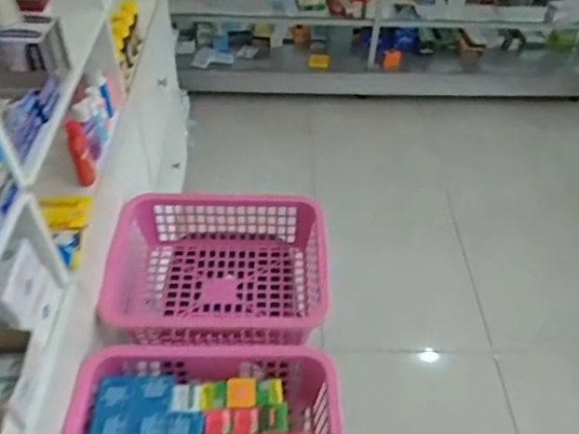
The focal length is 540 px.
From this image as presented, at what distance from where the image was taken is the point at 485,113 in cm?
221.8

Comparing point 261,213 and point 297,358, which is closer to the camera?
point 297,358

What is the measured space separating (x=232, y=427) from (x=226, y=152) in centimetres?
151.8

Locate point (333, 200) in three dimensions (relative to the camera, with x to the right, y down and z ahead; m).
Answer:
(0.187, -0.069, 2.273)

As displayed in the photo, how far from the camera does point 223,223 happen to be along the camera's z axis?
1.16 metres

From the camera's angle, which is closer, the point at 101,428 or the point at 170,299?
the point at 101,428

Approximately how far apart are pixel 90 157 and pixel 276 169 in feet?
4.25

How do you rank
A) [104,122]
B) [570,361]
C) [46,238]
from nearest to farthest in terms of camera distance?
[46,238], [104,122], [570,361]

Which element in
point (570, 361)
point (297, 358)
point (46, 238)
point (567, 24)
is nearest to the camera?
point (46, 238)

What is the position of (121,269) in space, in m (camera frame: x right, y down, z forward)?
(-0.329, 0.103, 1.053)

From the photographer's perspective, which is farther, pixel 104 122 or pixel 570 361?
pixel 570 361

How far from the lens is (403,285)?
89.87 inches

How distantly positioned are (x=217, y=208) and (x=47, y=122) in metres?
0.42

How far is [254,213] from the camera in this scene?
1.14 m

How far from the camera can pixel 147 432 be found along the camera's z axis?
2.631 ft

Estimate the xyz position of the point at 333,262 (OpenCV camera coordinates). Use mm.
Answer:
(197, 201, 2391)

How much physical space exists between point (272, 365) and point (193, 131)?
130.7 centimetres

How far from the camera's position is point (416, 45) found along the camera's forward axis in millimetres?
2373

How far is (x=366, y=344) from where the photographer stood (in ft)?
7.86

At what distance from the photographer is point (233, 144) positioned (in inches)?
87.58

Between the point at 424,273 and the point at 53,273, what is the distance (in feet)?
5.47

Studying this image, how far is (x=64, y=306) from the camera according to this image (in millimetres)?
845

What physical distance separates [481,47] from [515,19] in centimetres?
17.0
